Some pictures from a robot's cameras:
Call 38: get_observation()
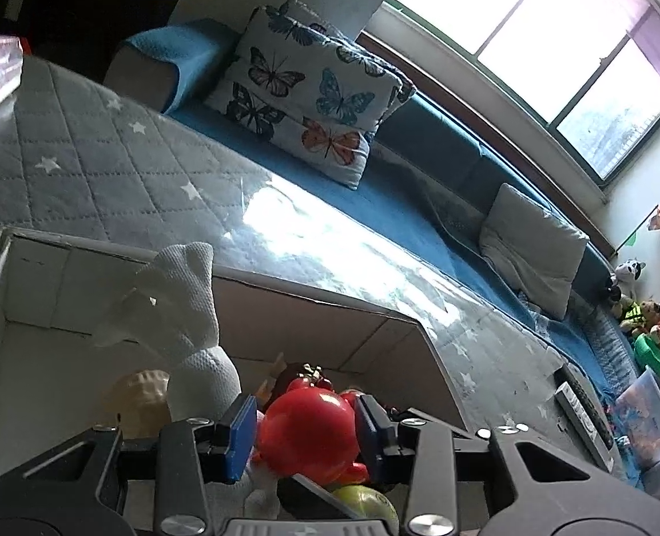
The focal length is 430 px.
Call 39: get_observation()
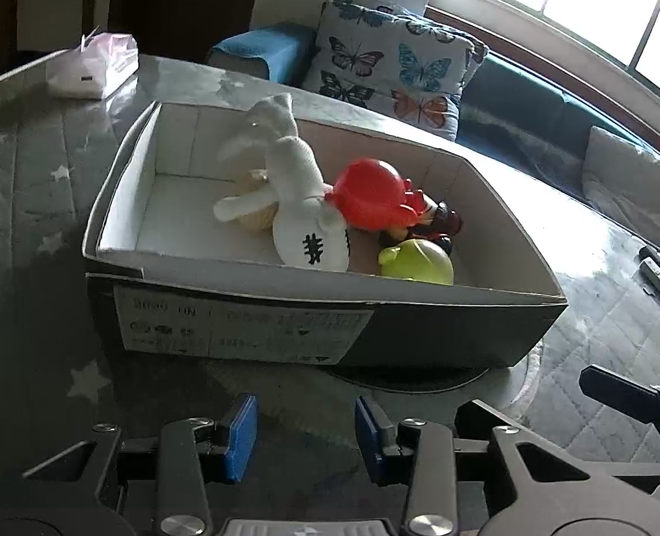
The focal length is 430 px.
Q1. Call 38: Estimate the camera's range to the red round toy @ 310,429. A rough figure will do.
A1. about 18 centimetres

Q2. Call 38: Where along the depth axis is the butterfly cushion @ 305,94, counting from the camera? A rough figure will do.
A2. about 140 centimetres

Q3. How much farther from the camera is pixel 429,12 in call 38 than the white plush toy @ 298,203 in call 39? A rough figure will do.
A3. 191 centimetres

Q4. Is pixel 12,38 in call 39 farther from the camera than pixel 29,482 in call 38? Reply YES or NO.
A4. YES

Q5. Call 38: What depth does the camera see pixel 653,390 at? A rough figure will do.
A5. about 142 centimetres

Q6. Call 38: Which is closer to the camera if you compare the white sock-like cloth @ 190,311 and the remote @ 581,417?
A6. the white sock-like cloth

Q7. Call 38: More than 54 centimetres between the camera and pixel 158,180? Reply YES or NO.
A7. NO

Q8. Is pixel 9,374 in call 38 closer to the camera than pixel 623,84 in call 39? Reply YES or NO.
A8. YES

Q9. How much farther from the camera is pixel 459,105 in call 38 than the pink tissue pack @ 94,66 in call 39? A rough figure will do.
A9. 157 centimetres

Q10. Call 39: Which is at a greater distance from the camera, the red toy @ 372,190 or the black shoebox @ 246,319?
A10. the red toy

